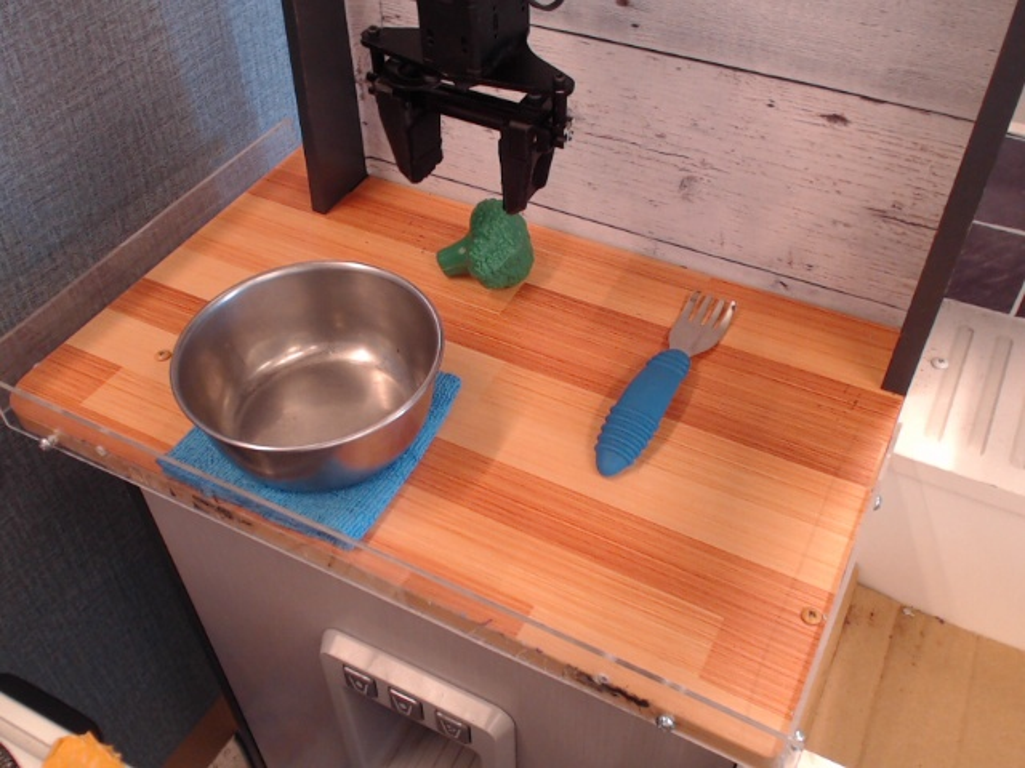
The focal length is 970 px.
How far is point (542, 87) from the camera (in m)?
0.399
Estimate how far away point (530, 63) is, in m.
0.412
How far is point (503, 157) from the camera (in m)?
0.423
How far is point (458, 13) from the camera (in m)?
0.387
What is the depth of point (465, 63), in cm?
40.3
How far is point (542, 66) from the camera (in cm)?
41.0
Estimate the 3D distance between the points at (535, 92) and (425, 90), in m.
0.060
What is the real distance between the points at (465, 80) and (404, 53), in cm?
3.4
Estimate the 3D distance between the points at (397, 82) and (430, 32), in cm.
3.8
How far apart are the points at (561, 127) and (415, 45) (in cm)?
7.6
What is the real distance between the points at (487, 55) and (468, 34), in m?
0.016
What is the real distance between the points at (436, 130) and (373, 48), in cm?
5.3
